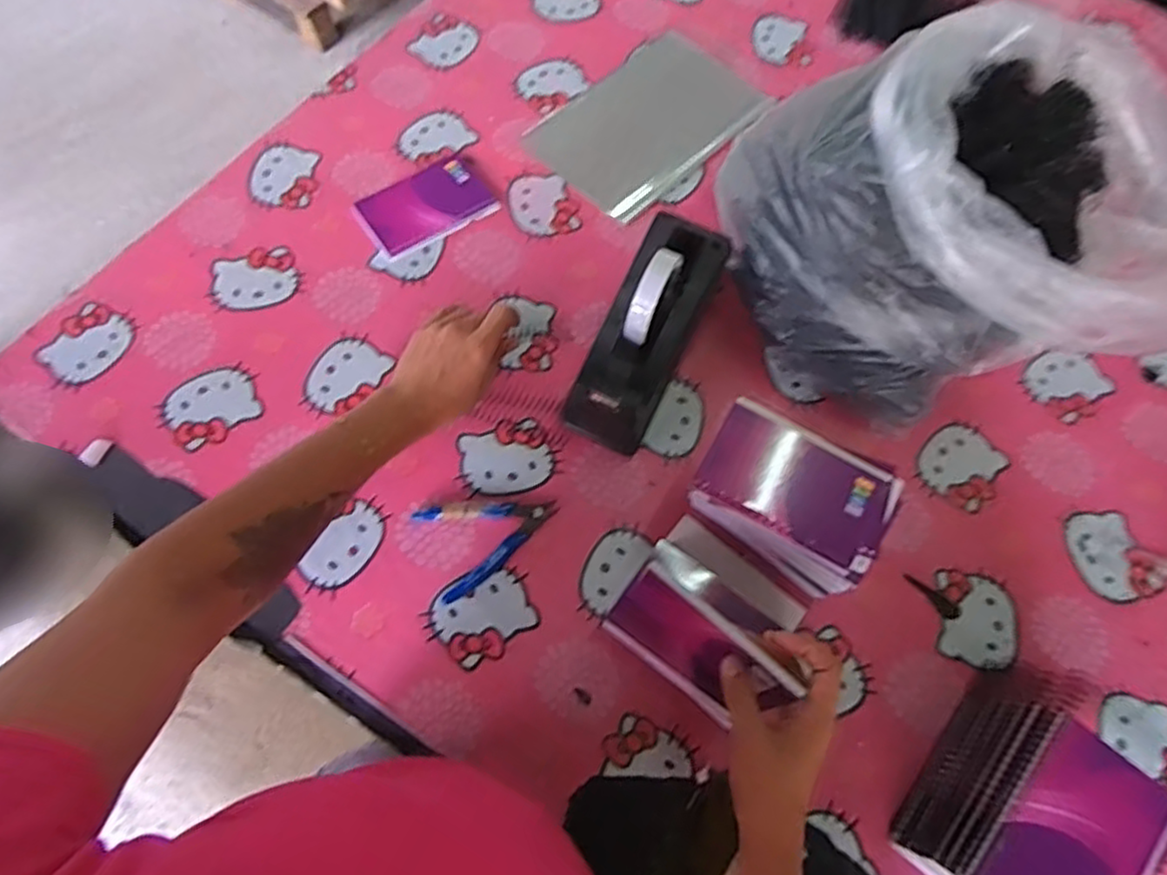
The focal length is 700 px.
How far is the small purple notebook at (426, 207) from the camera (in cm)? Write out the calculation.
Opposite edges: (368, 235), (485, 178)
Actual size across the view ~ 13.7 cm
Apparent size = sqrt((485 - 368)**2 + (235 - 178)**2) = 130 px
Distance = focal length * actual size / apparent size = 700 * 13.7 / 130 = 73.8 cm
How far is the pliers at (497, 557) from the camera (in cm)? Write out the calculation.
Opposite edges: (411, 514), (553, 514)
Actual size across the view ~ 12.2 cm
Apparent size = 553 - 411 = 142 px
Distance = focal length * actual size / apparent size = 700 * 12.2 / 142 = 60.1 cm
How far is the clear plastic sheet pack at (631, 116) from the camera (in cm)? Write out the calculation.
Opposite edges: (569, 184), (720, 60)
Actual size across the view ~ 22.0 cm
Apparent size = sqrt((720 - 569)**2 + (184 - 60)**2) = 195 px
Distance = focal length * actual size / apparent size = 700 * 22.0 / 195 = 79.0 cm
